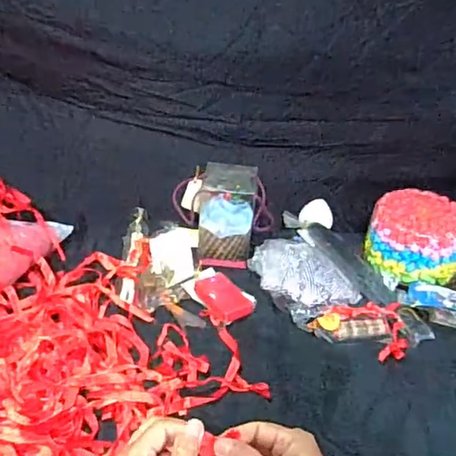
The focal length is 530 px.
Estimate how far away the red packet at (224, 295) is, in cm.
63.4
